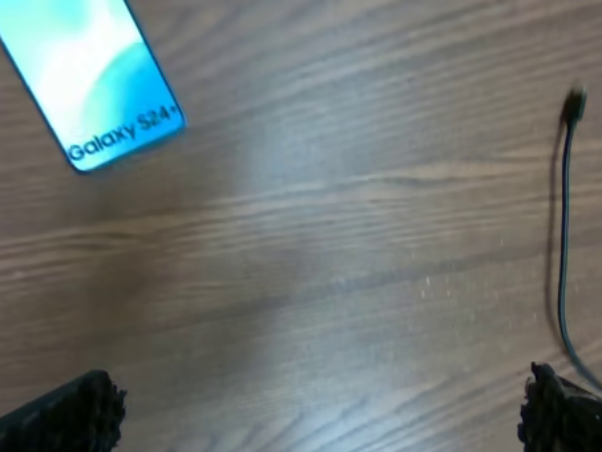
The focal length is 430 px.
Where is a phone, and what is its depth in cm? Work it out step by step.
Position in the image: (80, 73)
Edges: (29, 91), (140, 31)
Size in pixels = √((140 - 29)² + (91 - 31)²) = 126 px
True size ≈ 7.4 cm
Distance from the camera = focal length × true size / size in pixels = 430 × 7.4 / 126 = 25.3 cm
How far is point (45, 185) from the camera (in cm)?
26.6
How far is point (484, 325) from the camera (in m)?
0.336
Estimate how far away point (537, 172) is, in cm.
32.7
